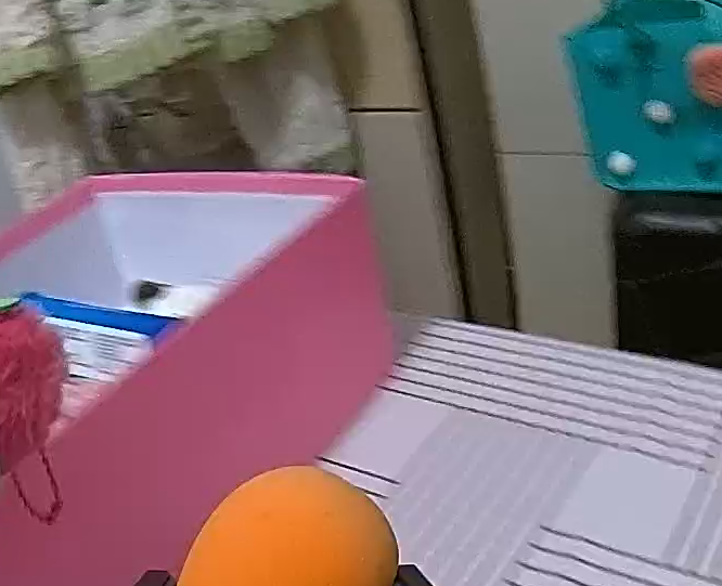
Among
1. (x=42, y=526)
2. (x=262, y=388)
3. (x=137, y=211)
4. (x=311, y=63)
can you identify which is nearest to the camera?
(x=42, y=526)

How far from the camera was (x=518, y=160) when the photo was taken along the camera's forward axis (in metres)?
1.159

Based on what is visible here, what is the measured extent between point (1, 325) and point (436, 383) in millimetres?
282

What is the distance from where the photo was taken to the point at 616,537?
0.306m

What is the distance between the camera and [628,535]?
0.998 feet

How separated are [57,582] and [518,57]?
992 millimetres

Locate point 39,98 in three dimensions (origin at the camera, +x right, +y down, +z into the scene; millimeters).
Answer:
(-420, -272, 999)

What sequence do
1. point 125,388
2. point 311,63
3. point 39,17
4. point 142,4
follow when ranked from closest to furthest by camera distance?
1. point 125,388
2. point 39,17
3. point 142,4
4. point 311,63

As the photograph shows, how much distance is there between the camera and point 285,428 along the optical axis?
1.170ft

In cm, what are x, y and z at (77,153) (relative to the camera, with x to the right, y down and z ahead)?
(-39.0, -20.4, 107.1)

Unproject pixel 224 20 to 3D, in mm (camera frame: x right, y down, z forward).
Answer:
(-189, -403, 1122)

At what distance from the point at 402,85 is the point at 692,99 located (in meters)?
0.590

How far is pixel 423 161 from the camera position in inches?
53.88

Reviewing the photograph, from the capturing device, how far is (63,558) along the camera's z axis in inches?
9.80

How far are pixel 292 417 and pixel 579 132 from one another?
860 millimetres

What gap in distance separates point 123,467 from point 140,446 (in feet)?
0.034

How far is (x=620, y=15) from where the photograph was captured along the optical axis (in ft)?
2.886

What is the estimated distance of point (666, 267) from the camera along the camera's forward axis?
2.874ft

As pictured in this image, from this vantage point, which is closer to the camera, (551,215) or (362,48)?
(551,215)

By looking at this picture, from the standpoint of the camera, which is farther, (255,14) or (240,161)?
(240,161)

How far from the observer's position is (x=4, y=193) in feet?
5.213

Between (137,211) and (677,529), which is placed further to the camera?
(137,211)

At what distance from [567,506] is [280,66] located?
1091mm
